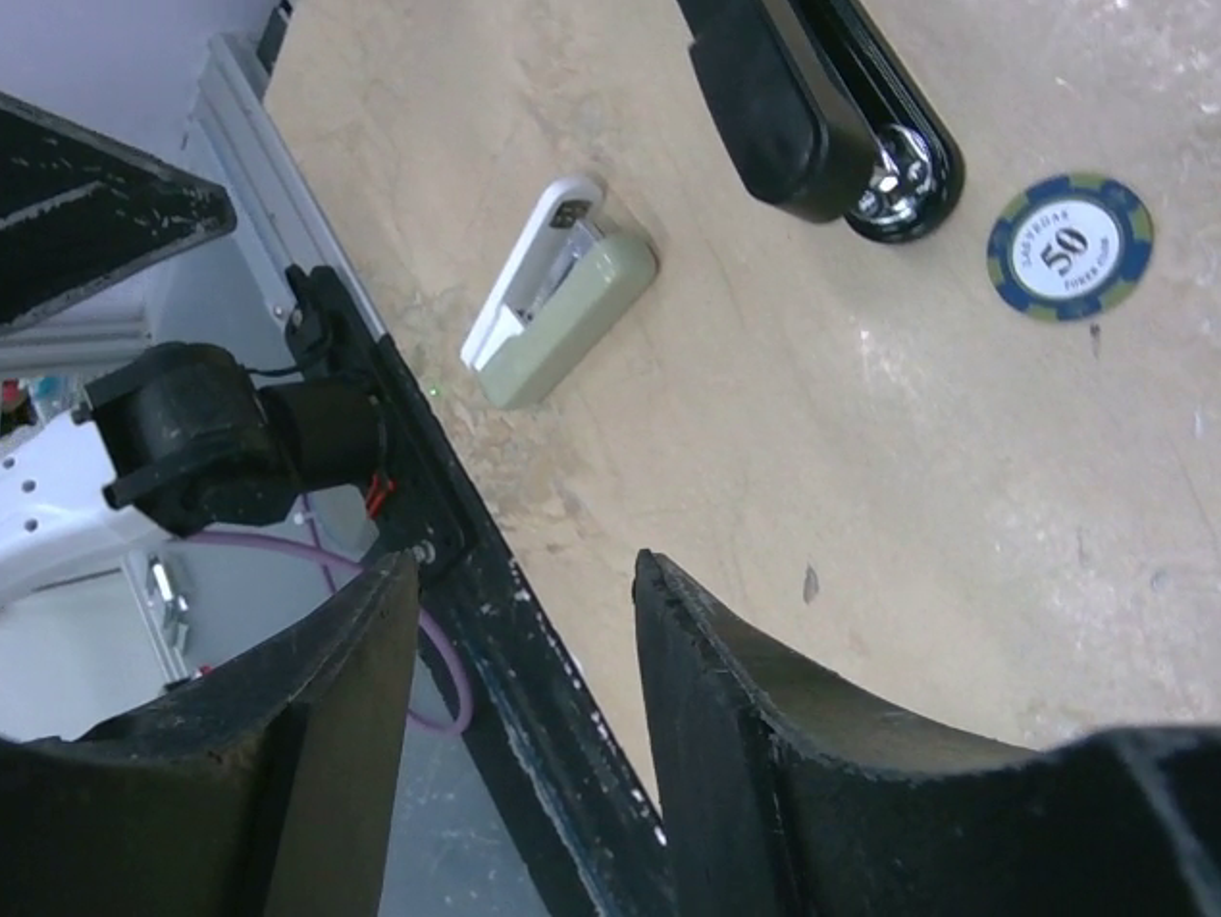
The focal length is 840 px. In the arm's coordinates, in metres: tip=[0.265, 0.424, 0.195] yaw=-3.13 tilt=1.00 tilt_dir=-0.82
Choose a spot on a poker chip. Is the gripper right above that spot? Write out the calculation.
Poker chip: at (1071, 237)
Where the gripper would land: (925, 490)
Error right in the image: about 0.038 m
Error up in the image: about 0.077 m
Image right, in the arm's axes = (cos(yaw), sin(yaw)) = (cos(-3.13), sin(-3.13)) = (-1.000, -0.012)
Image up, in the arm's axes = (-sin(yaw), cos(yaw)) = (0.012, -1.000)
Move = error right * image right + error up * image up = 0.038 * (-1.000, -0.012) + 0.077 * (0.012, -1.000) = (-0.037, -0.077) m
Target = tip + move = (0.265, 0.424) + (-0.037, -0.077) = (0.228, 0.347) m
Length of the move = sqrt((-0.037)^2 + (-0.077)^2) = 0.085 m
Lined up (within 0.02 m)? 0.085 >= 0.02, so no
